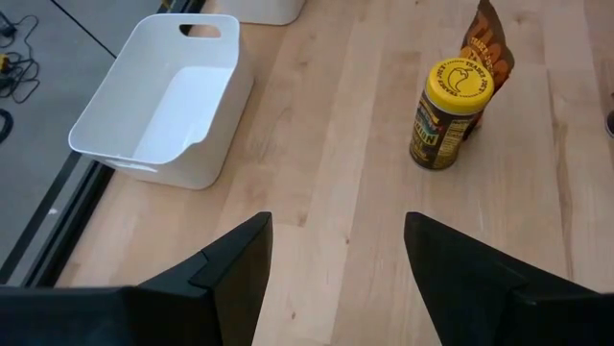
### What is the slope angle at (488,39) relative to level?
about 79 deg

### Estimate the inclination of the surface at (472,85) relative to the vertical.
about 86 deg

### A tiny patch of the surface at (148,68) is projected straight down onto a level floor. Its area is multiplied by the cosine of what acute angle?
about 88 deg

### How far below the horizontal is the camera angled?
about 62 deg

